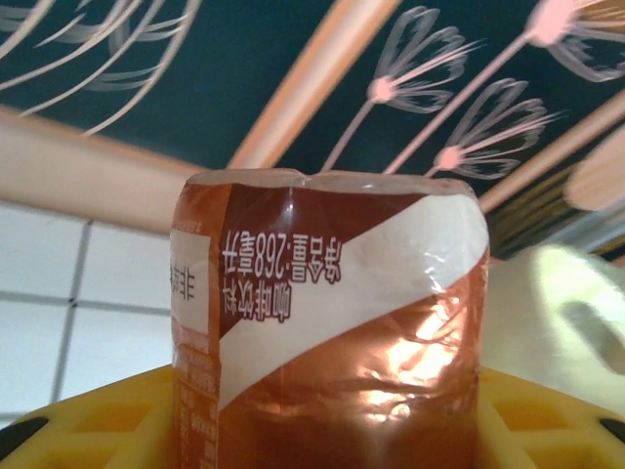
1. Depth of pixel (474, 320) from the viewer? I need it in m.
0.063 metres.
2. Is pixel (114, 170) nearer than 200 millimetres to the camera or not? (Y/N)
N.
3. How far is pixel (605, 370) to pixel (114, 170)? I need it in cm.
53.0 centimetres.
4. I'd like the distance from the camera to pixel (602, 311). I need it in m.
0.374 metres.
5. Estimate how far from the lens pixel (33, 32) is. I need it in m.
0.270 metres.
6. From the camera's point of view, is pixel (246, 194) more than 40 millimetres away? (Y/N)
Y.
